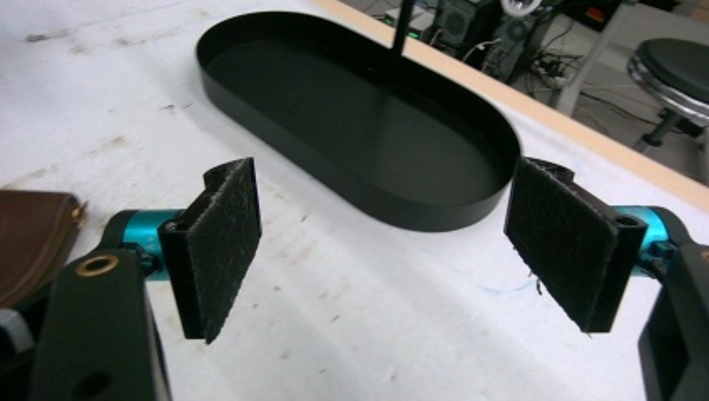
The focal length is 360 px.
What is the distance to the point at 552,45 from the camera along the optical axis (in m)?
1.850

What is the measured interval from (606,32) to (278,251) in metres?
1.739

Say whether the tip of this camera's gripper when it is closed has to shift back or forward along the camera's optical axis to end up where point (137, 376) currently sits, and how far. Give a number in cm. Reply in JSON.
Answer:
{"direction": "back", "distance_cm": 6.6}

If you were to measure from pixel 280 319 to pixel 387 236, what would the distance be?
86 mm

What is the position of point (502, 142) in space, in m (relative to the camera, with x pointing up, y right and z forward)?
(0.047, 0.122, 0.299)

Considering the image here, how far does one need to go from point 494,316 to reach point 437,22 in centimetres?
155.4

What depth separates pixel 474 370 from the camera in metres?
0.189

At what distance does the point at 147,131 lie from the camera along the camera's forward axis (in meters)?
0.277

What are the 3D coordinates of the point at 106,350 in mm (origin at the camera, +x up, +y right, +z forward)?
(-21, -34, 50)

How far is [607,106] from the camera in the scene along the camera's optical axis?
1626mm

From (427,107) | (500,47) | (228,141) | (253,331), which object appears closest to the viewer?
(253,331)

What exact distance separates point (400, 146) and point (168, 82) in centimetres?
21.2

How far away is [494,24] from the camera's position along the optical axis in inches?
59.18

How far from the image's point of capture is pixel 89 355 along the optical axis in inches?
1.94

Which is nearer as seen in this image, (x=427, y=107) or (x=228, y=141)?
(x=228, y=141)

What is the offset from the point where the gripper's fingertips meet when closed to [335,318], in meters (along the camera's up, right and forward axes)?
(-0.058, -0.019, 0.087)

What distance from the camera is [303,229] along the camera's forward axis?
235mm

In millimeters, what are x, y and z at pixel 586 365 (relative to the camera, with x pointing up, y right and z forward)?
(-90, 127, 197)

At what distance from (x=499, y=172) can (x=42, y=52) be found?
416mm

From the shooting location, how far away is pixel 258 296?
0.662 ft

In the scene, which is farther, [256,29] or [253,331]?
[256,29]

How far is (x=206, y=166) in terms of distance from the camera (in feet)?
0.857

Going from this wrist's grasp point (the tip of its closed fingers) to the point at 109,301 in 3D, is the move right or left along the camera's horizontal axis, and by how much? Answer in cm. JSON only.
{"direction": "left", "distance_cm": 4.8}

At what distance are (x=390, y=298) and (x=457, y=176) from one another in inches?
4.69

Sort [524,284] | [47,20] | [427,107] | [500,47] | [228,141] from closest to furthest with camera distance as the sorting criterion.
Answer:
[524,284] → [228,141] → [427,107] → [47,20] → [500,47]

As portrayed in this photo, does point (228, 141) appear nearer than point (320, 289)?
No

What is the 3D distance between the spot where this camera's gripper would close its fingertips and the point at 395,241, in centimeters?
12.9
